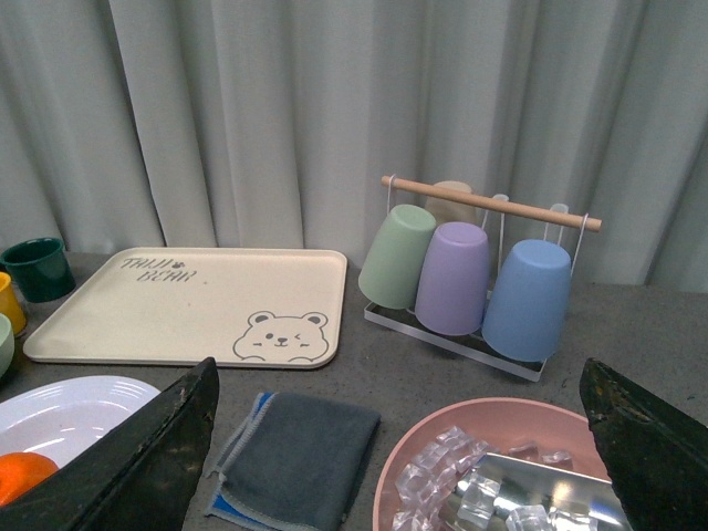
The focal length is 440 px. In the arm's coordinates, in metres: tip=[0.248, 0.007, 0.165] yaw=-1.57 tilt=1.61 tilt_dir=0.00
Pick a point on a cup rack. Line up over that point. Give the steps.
Cup rack: at (472, 347)
Going straight down, the gripper lands: below the picture
Gap right in the picture ≈ 0.122 m
Gap up in the picture ≈ 0.339 m
Picture right, in the arm's axes = (cos(yaw), sin(yaw)) = (cos(-1.57), sin(-1.57)) = (0.001, -1.000)
Picture up, in the arm's axes = (-sin(yaw), cos(yaw)) = (1.000, 0.001)
Move = gap right × picture right + gap up × picture up = 0.122 × (0.001, -1.000) + 0.339 × (1.000, 0.001) = (0.339, -0.122) m
Target = tip + move = (0.248, 0.007) + (0.339, -0.122) = (0.587, -0.115) m
Distance to move = √(0.339² + (-0.122)²) = 0.360 m
Lined up before the move (within 0.02 m)? 0.360 ≥ 0.02, so no
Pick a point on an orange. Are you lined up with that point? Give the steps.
Orange: at (23, 469)
Going straight down, the gripper lands: below the picture
Gap right in the picture ≈ -0.264 m
Gap up in the picture ≈ 0.142 m
Picture right, in the arm's axes = (cos(yaw), sin(yaw)) = (cos(-1.57), sin(-1.57)) = (0.001, -1.000)
Picture up, in the arm's axes = (-sin(yaw), cos(yaw)) = (1.000, 0.001)
Move = gap right × picture right + gap up × picture up = -0.264 × (0.001, -1.000) + 0.142 × (1.000, 0.001) = (0.142, 0.264) m
Target = tip + move = (0.248, 0.007) + (0.142, 0.264) = (0.390, 0.271) m
Distance to move = √(0.142² + 0.264²) = 0.300 m
Lined up (within 0.02 m)? 0.300 ≥ 0.02, so no
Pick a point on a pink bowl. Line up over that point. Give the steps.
Pink bowl: at (507, 423)
Going straight down, the gripper lands: below the picture
Gap right in the picture ≈ 0.103 m
Gap up in the picture ≈ 0.167 m
Picture right, in the arm's axes = (cos(yaw), sin(yaw)) = (cos(-1.57), sin(-1.57)) = (0.001, -1.000)
Picture up, in the arm's axes = (-sin(yaw), cos(yaw)) = (1.000, 0.001)
Move = gap right × picture right + gap up × picture up = 0.103 × (0.001, -1.000) + 0.167 × (1.000, 0.001) = (0.167, -0.103) m
Target = tip + move = (0.248, 0.007) + (0.167, -0.103) = (0.415, -0.096) m
Distance to move = √(0.167² + (-0.103)²) = 0.196 m
Lined up before the move (within 0.02 m)? 0.196 ≥ 0.02, so no
